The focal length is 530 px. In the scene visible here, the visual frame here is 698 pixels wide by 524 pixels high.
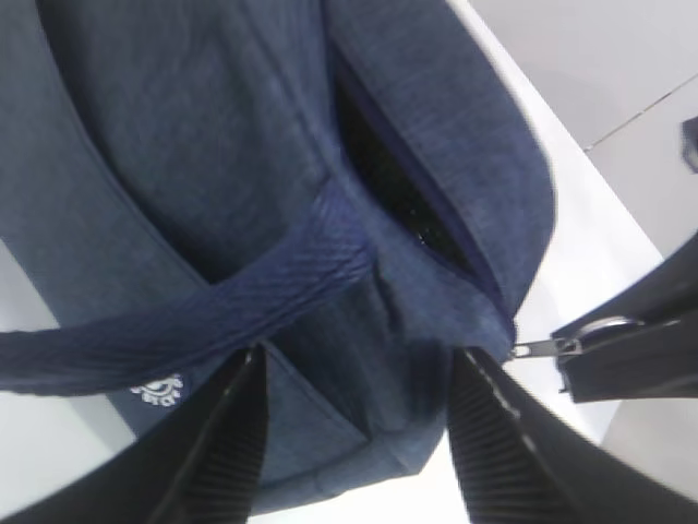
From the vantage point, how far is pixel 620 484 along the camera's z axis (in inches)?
2.91

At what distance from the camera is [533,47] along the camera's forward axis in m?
0.799

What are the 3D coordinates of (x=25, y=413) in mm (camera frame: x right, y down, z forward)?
(-146, 76, 245)

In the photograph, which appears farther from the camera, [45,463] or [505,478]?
[45,463]

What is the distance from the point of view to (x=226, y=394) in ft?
0.335

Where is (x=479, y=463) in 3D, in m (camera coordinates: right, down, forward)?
(0.027, 0.046, 0.114)

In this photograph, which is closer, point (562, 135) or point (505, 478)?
point (505, 478)

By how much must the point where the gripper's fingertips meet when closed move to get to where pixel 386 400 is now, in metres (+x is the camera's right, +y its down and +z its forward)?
(0.008, 0.012, 0.031)

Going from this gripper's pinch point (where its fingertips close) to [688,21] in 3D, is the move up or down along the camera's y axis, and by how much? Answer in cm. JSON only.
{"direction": "up", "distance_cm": 31.8}

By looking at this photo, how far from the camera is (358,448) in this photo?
180 millimetres

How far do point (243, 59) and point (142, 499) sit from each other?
0.098m

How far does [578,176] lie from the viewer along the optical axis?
0.724m

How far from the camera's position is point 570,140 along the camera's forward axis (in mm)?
770

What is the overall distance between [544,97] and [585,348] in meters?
0.731

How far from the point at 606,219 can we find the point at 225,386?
0.706 meters

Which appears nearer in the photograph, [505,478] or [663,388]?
[505,478]

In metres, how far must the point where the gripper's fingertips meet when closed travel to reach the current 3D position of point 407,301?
0.027

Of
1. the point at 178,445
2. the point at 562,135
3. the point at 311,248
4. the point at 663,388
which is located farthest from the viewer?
the point at 562,135

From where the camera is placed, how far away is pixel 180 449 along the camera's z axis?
0.084 m

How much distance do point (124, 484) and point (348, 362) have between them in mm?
85

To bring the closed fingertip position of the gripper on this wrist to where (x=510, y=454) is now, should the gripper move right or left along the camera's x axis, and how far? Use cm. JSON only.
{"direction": "right", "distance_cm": 2.6}

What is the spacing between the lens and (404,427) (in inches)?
6.06

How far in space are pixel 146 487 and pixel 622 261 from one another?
704 millimetres

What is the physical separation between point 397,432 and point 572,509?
9.1cm

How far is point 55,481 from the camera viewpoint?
23.7 cm

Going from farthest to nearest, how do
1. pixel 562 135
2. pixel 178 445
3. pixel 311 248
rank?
pixel 562 135 > pixel 311 248 > pixel 178 445

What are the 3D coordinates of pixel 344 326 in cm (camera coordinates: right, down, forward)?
(-0.1, 2.2, 14.5)
